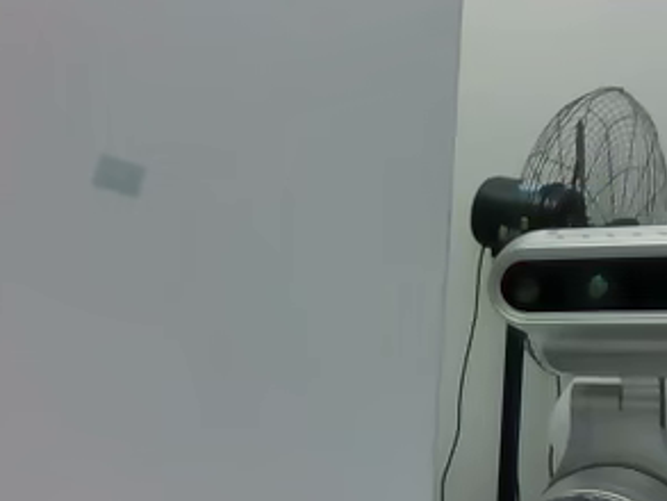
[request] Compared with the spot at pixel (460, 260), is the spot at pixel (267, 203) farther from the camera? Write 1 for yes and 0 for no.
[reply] 0
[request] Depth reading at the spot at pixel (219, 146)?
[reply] 0.821 meters
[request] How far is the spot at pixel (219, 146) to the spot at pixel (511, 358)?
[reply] 1.842 meters
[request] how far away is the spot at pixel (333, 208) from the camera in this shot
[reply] 0.814 meters
